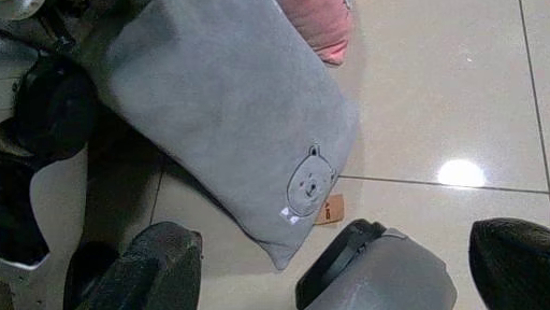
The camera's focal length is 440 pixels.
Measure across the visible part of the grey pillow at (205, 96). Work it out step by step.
Actual span ≈ 18.4 cm
Edges: (159, 145), (282, 15)
Span in pixels = √((282 − 159)² + (145 − 15)²) = 179 px
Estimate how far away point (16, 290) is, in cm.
45.3
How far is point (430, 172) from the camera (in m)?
0.621
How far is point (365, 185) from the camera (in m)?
0.622
